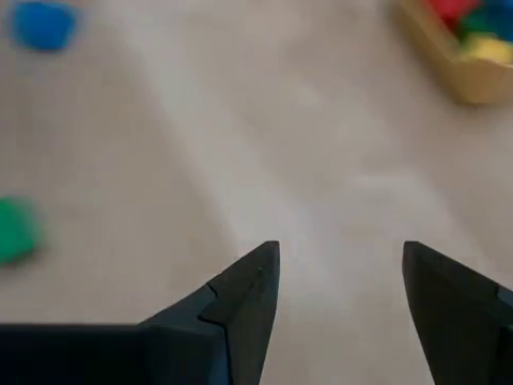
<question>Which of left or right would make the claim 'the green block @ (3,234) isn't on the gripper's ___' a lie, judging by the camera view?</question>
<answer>left</answer>
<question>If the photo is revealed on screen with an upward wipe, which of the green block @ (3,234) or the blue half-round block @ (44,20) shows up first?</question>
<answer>the green block</answer>
